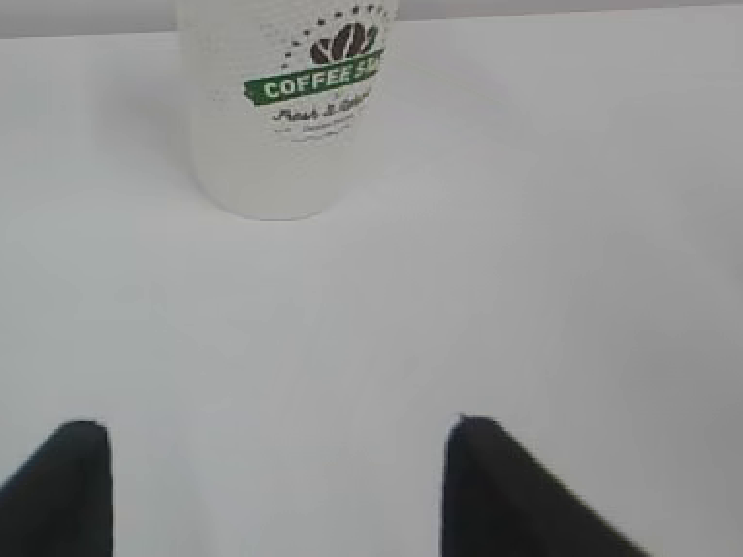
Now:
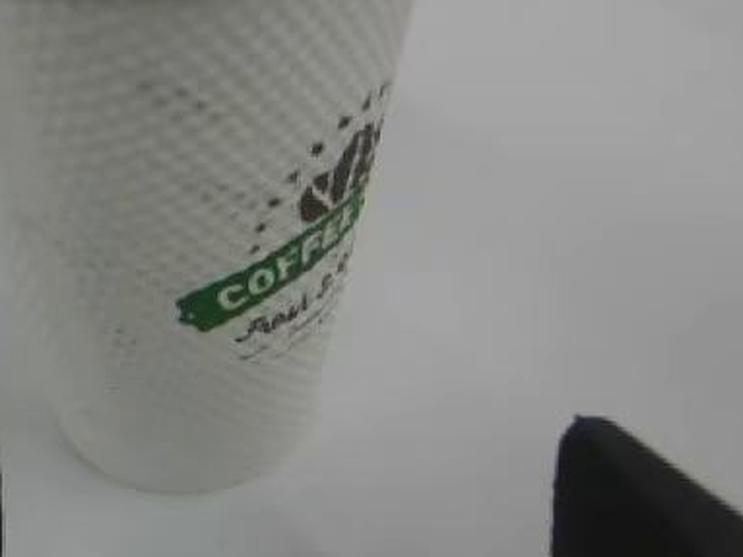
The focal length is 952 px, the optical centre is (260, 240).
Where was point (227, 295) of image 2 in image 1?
[269, 88]
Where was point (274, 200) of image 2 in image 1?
[295, 42]
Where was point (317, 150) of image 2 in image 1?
[320, 23]
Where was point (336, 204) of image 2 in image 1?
[336, 61]
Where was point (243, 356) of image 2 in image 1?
[276, 130]
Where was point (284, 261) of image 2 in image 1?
[301, 80]
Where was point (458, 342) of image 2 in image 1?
[431, 201]
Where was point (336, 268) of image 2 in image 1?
[339, 105]
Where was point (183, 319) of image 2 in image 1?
[246, 94]
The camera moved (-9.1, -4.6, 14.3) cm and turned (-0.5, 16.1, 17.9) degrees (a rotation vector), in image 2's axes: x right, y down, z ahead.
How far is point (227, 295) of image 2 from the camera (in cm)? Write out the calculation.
In image 1: (269, 88)
Lens distortion: small
Without the rotation = (269, 88) rotated by (0.5, -16.1, -17.9) degrees = (-53, 120)
Parallax in x = -53 − 227 = -280 px
Pixels from centre = -53 − 260 = -313 px
Depth = (focal length × move right − pixels from centre × move ahead) / parallax = (952 × (-9.1) − (-313) × 14.3) / (-280) = (-8663.2 − (-4475.9)) / (-280) = -4187.3 / (-280) = 15.0 cm
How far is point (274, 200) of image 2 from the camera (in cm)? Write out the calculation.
In image 1: (295, 42)
Lens distortion: small
Without the rotation = (295, 42) rotated by (0.5, -16.1, -17.9) degrees = (-41, 67)
Parallax in x = -41 − 274 = -315 px
Pixels from centre = -41 − 260 = -301 px
Depth = (focal length × move right − pixels from centre × move ahead) / parallax = (952 × (-9.1) − (-301) × 14.3) / (-315) = (-8663.2 − (-4304.3)) / (-315) = -4358.9 / (-315) = 13.8 cm
